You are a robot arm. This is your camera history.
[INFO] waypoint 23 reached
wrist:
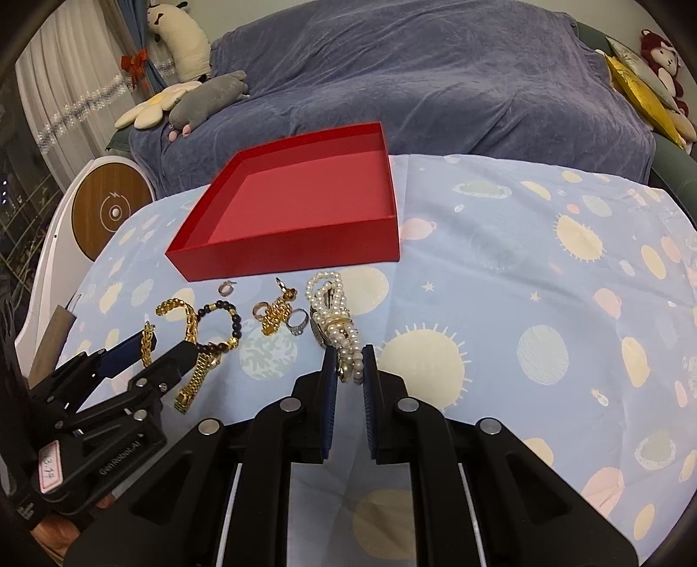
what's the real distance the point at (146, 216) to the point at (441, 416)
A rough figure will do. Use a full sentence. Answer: From the point at (146, 216) to the point at (441, 416) it is 637 mm.
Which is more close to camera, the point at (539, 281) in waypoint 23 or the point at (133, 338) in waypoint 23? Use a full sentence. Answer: For the point at (539, 281) in waypoint 23 versus the point at (133, 338) in waypoint 23, closer to the camera is the point at (133, 338) in waypoint 23.
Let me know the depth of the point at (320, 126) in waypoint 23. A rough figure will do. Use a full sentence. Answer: The camera is separated from the point at (320, 126) in waypoint 23 by 737 mm.
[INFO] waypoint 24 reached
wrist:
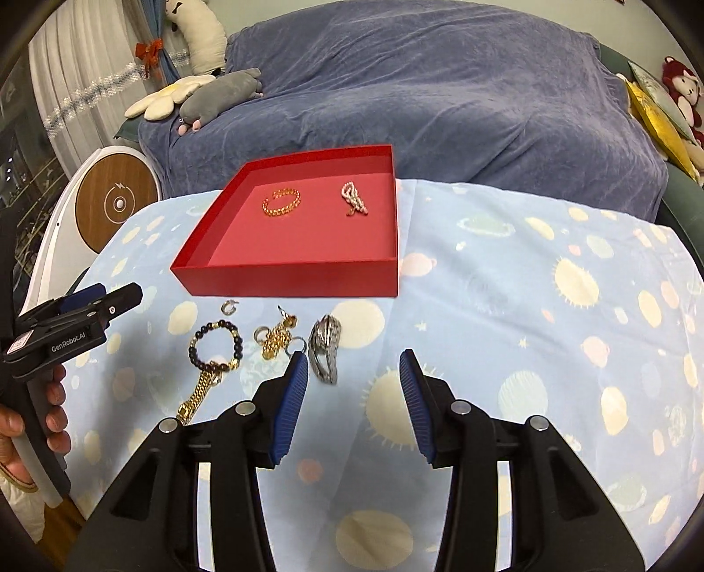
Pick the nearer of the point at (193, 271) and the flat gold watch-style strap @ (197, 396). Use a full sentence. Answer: In this photo, of the point at (193, 271) and the flat gold watch-style strap @ (197, 396), the one closer to the camera is the flat gold watch-style strap @ (197, 396).
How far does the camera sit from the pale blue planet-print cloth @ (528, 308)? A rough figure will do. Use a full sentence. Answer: The pale blue planet-print cloth @ (528, 308) is at a depth of 214 mm.
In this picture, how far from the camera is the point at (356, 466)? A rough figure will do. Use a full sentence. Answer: The camera is separated from the point at (356, 466) by 161 mm.
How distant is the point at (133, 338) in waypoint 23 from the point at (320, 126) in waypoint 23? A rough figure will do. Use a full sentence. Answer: Taking depth into account, the point at (320, 126) in waypoint 23 and the point at (133, 338) in waypoint 23 are 798 mm apart.
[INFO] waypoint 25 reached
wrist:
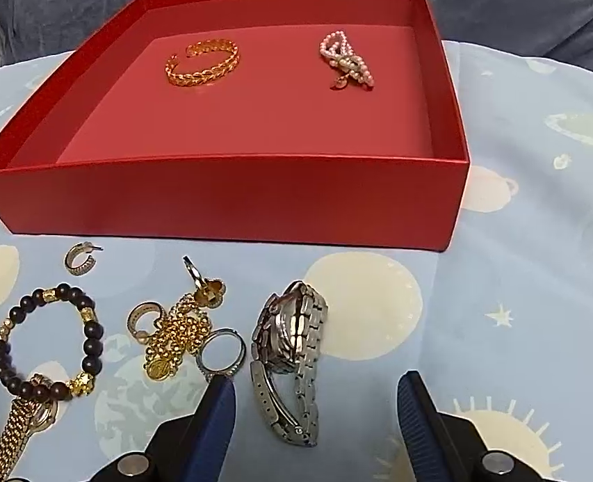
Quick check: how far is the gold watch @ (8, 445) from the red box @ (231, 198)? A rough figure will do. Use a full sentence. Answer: The distance of the gold watch @ (8, 445) from the red box @ (231, 198) is about 143 mm.
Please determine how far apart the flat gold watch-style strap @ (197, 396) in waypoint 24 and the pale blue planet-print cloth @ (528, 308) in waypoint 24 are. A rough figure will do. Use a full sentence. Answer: The actual distance between the flat gold watch-style strap @ (197, 396) in waypoint 24 and the pale blue planet-print cloth @ (528, 308) in waypoint 24 is close to 317 mm.
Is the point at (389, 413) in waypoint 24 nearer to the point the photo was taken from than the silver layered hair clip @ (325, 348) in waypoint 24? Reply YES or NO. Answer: YES
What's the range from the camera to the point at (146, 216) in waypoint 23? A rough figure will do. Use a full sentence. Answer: The estimated depth of the point at (146, 216) in waypoint 23 from the camera is 453 mm.
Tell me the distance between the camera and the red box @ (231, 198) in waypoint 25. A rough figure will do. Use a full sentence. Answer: Judging by eye, the red box @ (231, 198) in waypoint 25 is 168 mm from the camera.
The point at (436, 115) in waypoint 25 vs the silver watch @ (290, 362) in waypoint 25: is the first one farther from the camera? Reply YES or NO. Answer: YES
